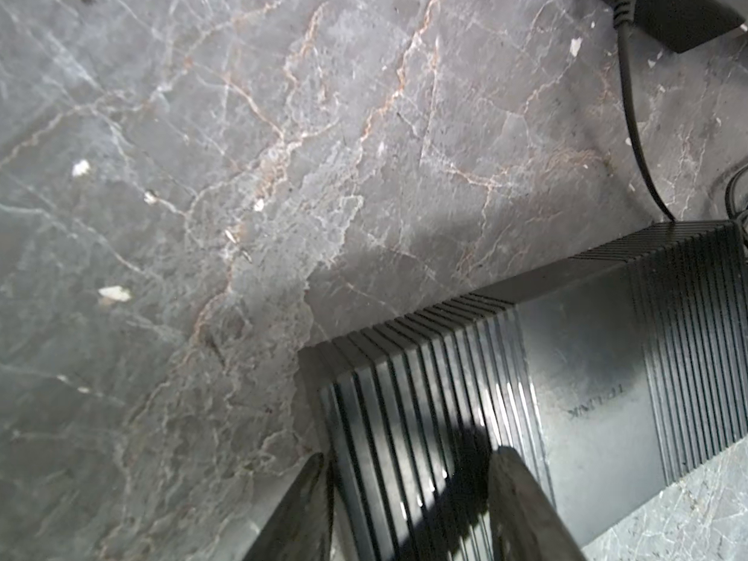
1. Which way, right or left, should the switch @ [588, 381] be pushed, as seen from the camera, to bring it to the middle of the picture?
Left.
2. Would a gripper starting at the left edge of the image have less or more risk of hitting the switch @ [588, 381] than one at the right edge?
Less.
